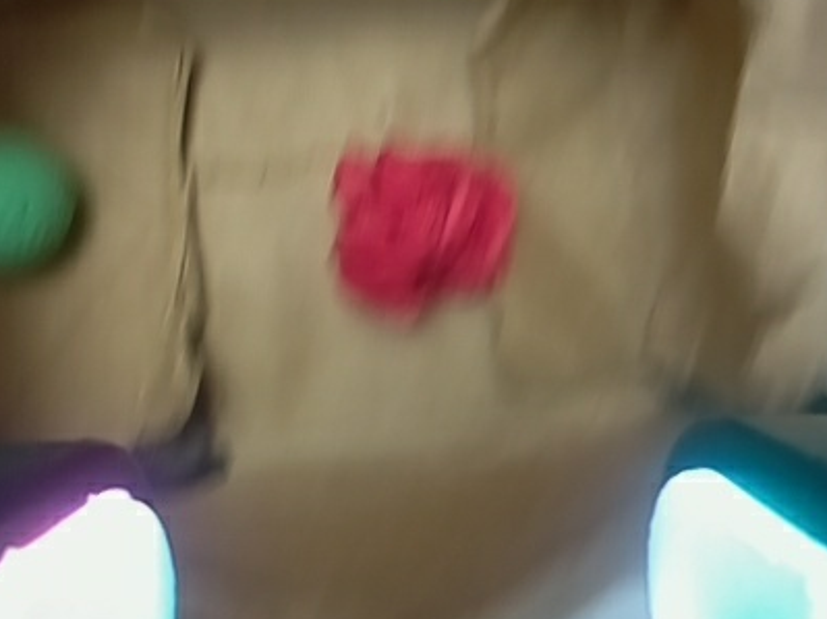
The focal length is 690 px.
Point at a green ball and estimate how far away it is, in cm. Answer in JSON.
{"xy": [5, 205], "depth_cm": 20.5}
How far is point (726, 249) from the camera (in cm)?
15.0
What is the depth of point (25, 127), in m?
0.229
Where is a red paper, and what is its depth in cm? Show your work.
Pixel: (423, 230)
Edge pixels: (336, 232), (512, 232)
Apparent size = 512 - 336 = 176 px
True size ~ 5.6 cm
Distance = focal length * true size / apparent size = 690 * 5.6 / 176 = 22.0 cm
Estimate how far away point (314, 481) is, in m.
0.237
